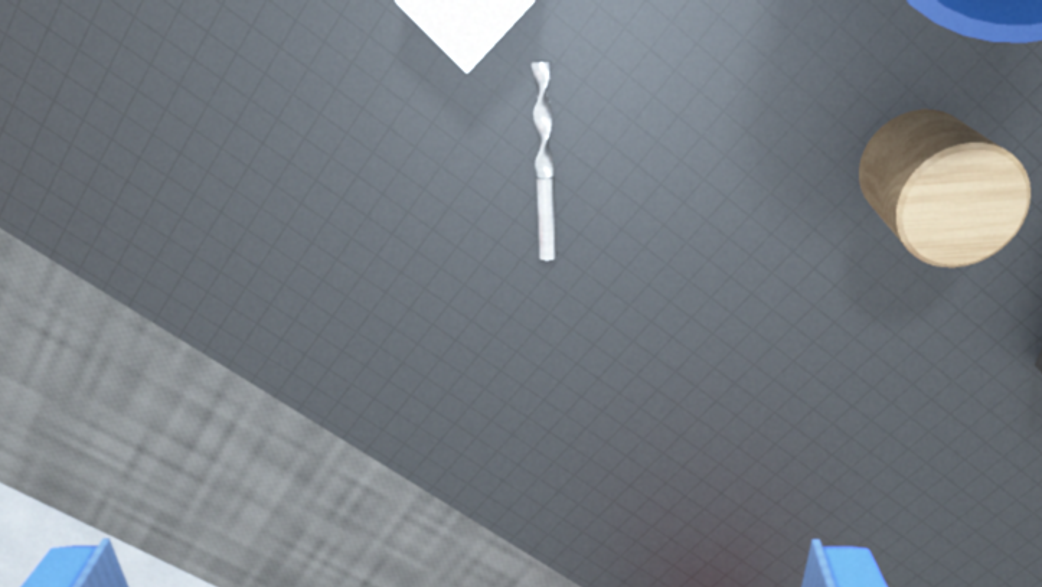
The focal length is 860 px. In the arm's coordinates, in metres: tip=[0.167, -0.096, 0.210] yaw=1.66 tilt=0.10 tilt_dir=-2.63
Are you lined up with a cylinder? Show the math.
Cylinder: pixel (944, 188)
Spot straight below the gripper: (542, 204)
Offset right in the picture: about 0.102 m
Offset up in the picture: about 0.016 m
Picture right, in the arm's axes = (cos(yaw), sin(yaw)) = (cos(1.66), sin(1.66)) = (-0.089, 0.996)
Picture up, in the arm's axes = (-sin(yaw), cos(yaw)) = (-0.996, -0.089)
Move = offset right * picture right + offset up * picture up = 0.102 * (-0.089, 0.996) + 0.016 * (-0.996, -0.089) = (-0.025, 0.100) m
Goal = tip + move = (0.167, -0.096) + (-0.025, 0.100) = (0.142, 0.004) m
Length of the move = sqrt((-0.025)^2 + 0.100^2) = 0.103 m
Lined up (within 0.02 m)? 0.103 >= 0.02, so no
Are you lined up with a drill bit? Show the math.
Drill bit: pixel (544, 165)
Spot straight below the gripper: (542, 204)
Offset right in the picture: about 0.000 m
Offset up in the picture: about 0.011 m
Picture right, in the arm's axes = (cos(yaw), sin(yaw)) = (cos(1.66), sin(1.66)) = (-0.089, 0.996)
Picture up, in the arm's axes = (-sin(yaw), cos(yaw)) = (-0.996, -0.089)
Move = offset right * picture right + offset up * picture up = 0.000 * (-0.089, 0.996) + 0.011 * (-0.996, -0.089) = (-0.011, -0.001) m
Goal = tip + move = (0.167, -0.096) + (-0.011, -0.001) = (0.156, -0.097) m
Length of the move = sqrt((-0.011)^2 + (-0.001)^2) = 0.011 m
Lined up (within 0.02 m)? 0.011 < 0.02, so yes
